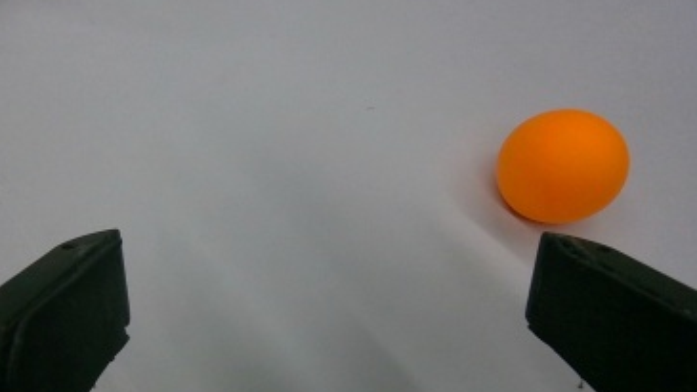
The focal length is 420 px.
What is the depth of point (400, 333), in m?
0.14
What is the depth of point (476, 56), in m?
0.20
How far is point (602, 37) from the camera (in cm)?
21.6
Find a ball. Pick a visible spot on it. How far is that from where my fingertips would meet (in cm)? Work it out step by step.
Where the fingertips would meet: at (324, 243), depth: about 11.2 cm
Ball: at (564, 165), depth: about 13.4 cm
Forward = object depth - fingertip depth = 13.4 - 11.2 = 2.2 cm
Right of the fingertips: about 8.0 cm
Down from the fingertips: about -2.4 cm
Distance = sqrt(forward^2 + right^2 + down^2) = sqrt(2.2^2 + 8.0^2 + (-2.4)^2) = 8.6 cm
